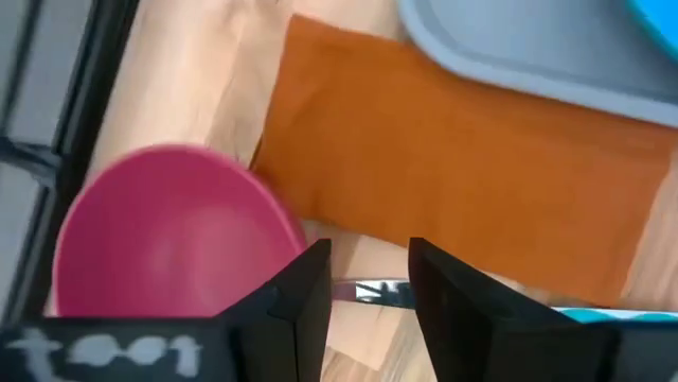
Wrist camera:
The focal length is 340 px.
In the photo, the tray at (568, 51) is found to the right of the gripper.
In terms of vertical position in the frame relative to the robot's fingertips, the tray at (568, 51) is further up.
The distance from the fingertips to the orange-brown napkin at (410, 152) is 12 cm.
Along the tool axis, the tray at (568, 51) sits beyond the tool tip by 12 cm.
